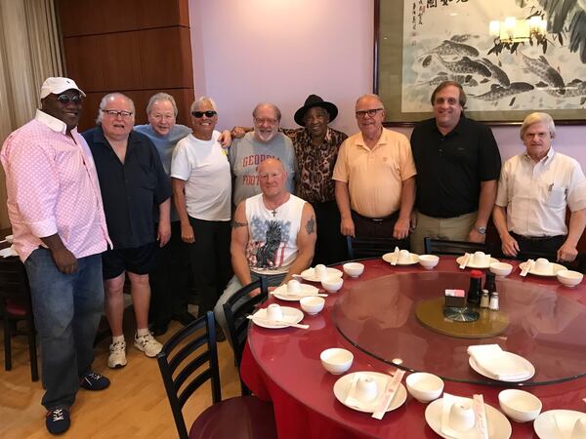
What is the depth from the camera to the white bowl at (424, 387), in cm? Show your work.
Edge pixels: (405, 386), (444, 386)
Real size across the view ≈ 10.4 cm
Size in the image = 444 - 405 = 39 px
Focal length ≈ 470 px
Depth = focal length × real size / size in the image = 470 × 10.4 / 39 = 125.3 cm
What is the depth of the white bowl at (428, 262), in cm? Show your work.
Edge pixels: (418, 261), (439, 261)
Real size across the view ≈ 9.9 cm
Size in the image = 439 - 418 = 21 px
Depth = focal length × real size / size in the image = 470 × 9.9 / 21 = 221.6 cm
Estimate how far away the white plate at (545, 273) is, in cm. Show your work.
Edge pixels: (520, 269), (566, 269)
Real size across the view ≈ 20.5 cm
Size in the image = 566 - 520 = 46 px
Depth = focal length × real size / size in the image = 470 × 20.5 / 46 = 209.5 cm
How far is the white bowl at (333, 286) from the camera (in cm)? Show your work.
Edge pixels: (321, 283), (343, 283)
Real size across the view ≈ 9.4 cm
Size in the image = 343 - 321 = 22 px
Depth = focal length × real size / size in the image = 470 × 9.4 / 22 = 200.8 cm
